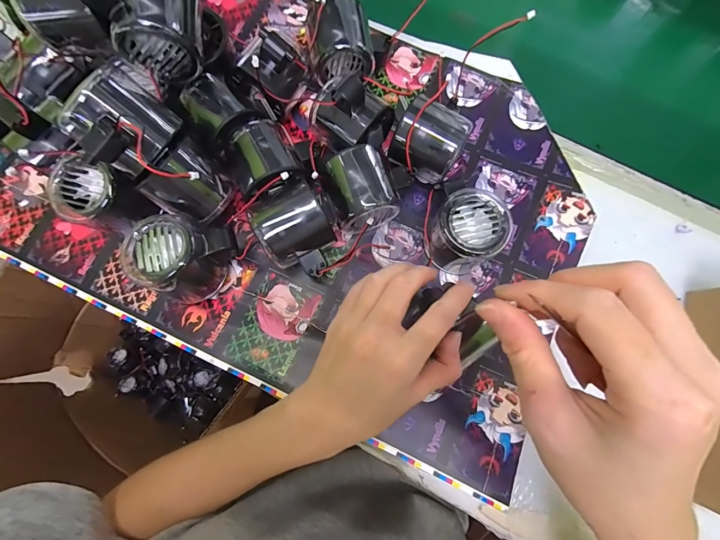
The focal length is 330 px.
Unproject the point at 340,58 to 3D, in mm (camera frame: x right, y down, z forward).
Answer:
(-18, -186, 290)

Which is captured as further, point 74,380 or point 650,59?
point 74,380

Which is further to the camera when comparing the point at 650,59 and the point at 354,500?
the point at 650,59

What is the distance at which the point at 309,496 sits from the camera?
11.23 inches

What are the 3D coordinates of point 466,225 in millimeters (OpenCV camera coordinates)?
(80, -34, 250)

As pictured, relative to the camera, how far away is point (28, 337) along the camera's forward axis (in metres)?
0.598

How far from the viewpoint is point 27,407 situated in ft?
1.909

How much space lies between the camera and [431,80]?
336 mm

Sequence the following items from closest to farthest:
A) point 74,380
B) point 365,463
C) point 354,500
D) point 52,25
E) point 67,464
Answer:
point 52,25 → point 354,500 → point 365,463 → point 67,464 → point 74,380

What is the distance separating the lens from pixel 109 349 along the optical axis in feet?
2.505

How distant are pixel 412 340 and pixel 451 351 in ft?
0.132

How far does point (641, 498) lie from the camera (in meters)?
0.119

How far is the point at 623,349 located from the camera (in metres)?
0.109

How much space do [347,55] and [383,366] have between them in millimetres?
266

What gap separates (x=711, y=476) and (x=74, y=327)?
37.57 inches

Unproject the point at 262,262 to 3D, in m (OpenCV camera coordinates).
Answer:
(-0.087, -0.007, 0.293)

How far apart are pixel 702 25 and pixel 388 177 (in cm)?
59.7

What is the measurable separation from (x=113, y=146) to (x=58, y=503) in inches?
9.02

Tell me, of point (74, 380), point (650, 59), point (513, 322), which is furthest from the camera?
point (74, 380)

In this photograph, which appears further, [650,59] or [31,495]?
[650,59]

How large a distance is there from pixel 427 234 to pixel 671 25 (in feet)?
1.920

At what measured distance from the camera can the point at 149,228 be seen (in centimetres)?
24.3

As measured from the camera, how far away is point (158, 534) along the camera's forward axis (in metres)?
0.215
